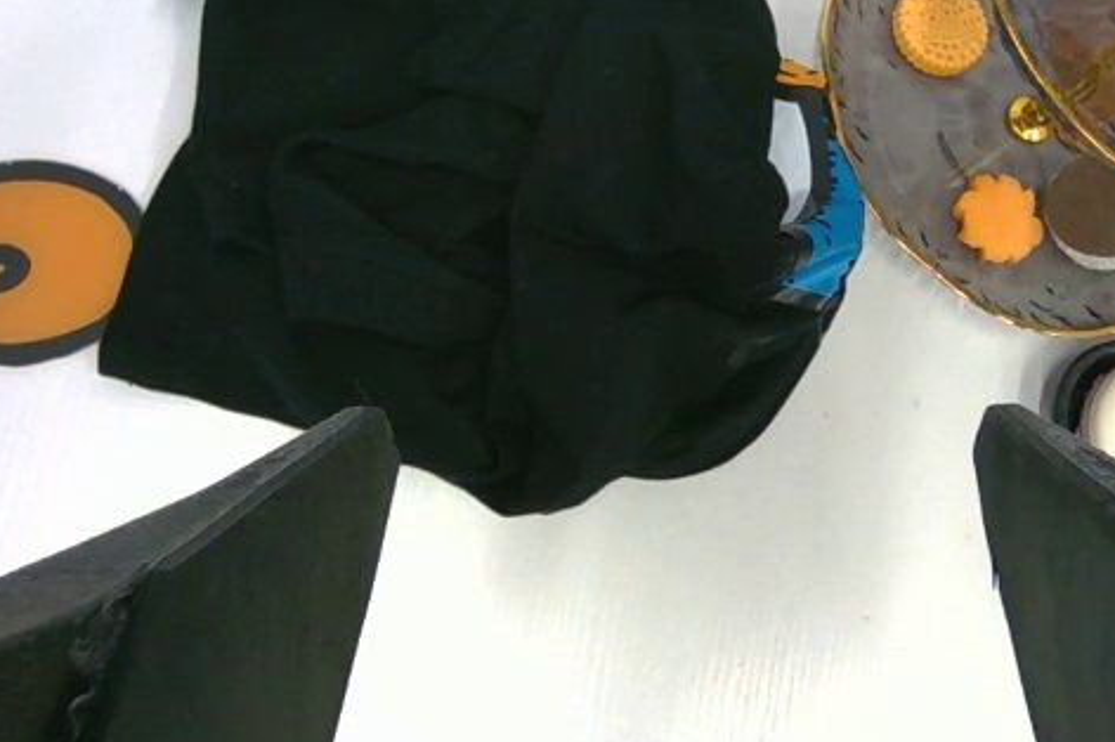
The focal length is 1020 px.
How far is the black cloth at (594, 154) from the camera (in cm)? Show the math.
True size ≈ 28.0 cm
Edges: (205, 18), (860, 248)
Size in pixels = √((860 − 205)² + (248 − 18)²) = 694 px
Distance = focal length × true size / size in pixels = 1020 × 28.0 / 694 = 41.2 cm
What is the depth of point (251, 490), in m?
0.107
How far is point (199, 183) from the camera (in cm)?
39.1
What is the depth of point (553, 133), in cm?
37.5
